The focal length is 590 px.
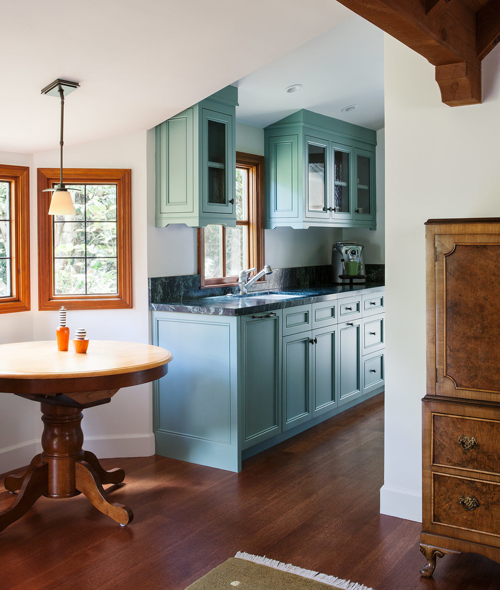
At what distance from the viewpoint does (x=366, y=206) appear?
596 centimetres

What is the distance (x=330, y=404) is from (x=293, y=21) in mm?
2883

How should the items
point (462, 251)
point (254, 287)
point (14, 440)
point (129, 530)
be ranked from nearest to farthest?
point (462, 251)
point (129, 530)
point (14, 440)
point (254, 287)

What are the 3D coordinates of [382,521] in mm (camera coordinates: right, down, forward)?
(667, 1138, 2961)

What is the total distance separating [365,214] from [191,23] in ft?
11.7

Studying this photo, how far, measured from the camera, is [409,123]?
2922mm

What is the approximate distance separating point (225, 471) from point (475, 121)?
242 centimetres

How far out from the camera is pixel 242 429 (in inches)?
144

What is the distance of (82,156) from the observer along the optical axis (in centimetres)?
377

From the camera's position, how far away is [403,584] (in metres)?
2.38

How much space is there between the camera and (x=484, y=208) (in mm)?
2750

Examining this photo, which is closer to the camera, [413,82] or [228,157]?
[413,82]

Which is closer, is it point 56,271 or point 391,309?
point 391,309

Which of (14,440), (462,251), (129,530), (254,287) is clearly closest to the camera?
(462,251)

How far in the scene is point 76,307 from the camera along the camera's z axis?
3791 millimetres

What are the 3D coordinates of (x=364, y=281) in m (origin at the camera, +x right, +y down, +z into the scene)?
(1.14, -0.13, 5.87)

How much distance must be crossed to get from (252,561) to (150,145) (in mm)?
2573

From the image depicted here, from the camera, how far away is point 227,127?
13.1 ft

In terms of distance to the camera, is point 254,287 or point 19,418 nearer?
point 19,418

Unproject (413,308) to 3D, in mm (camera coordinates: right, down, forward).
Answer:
(820, 67, 2963)

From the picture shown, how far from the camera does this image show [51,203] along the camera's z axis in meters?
3.05

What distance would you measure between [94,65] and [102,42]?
0.21m

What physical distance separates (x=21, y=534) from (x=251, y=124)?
3492 millimetres
